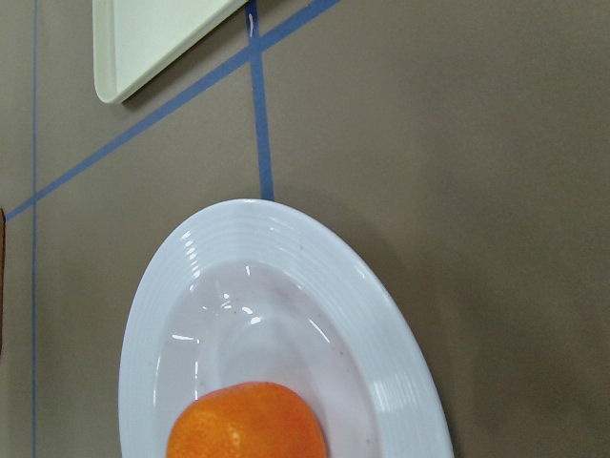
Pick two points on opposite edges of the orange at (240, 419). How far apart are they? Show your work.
True span ≈ 6.4 cm
Opposite edges: (176, 419), (316, 419)
Span in pixels = 316 - 176 = 140 px
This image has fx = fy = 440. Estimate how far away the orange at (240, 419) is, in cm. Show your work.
Depth = focal length * true span / span in pixels = 440 * 6.4 / 140 = 20.1 cm
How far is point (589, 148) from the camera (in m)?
0.150
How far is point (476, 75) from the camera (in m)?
0.177
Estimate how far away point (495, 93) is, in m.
0.172
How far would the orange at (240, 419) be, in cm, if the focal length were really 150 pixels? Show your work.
Depth = focal length * true span / span in pixels = 150 * 6.4 / 140 = 6.9 cm
